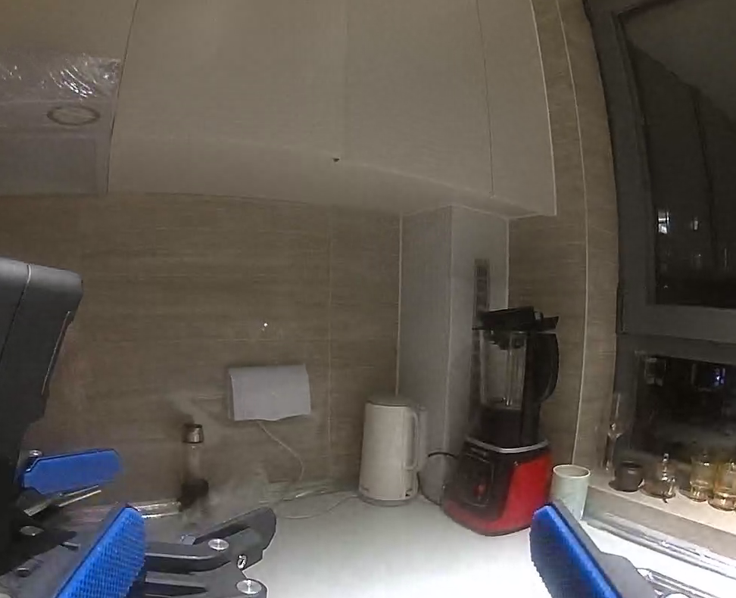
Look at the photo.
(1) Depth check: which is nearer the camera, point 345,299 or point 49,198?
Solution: Point 49,198, I think.
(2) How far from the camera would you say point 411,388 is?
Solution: 117.8 cm or so.
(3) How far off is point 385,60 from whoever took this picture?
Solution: About 78.8 cm from the camera.
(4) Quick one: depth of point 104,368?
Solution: The depth is 85.3 cm.
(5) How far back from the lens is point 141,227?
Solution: 90.6 cm from the camera.
